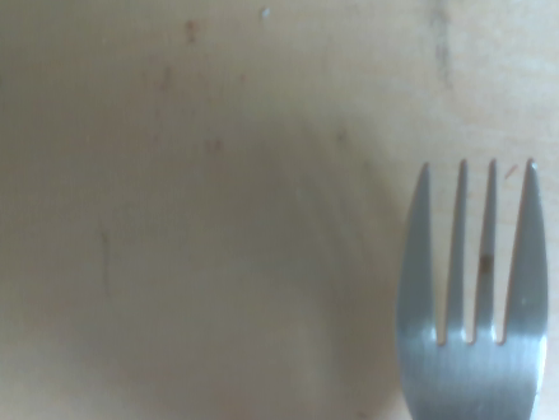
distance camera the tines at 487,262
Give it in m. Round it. It's roughly 0.14 m from the lens.
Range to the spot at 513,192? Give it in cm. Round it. The spot at 513,192 sits about 16 cm away.
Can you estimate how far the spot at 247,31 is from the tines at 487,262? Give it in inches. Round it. Close to 3 in.
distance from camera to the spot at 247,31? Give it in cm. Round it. Estimated at 16 cm.
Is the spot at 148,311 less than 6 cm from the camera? No.
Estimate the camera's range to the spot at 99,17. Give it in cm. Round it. The camera is 16 cm from the spot at 99,17.
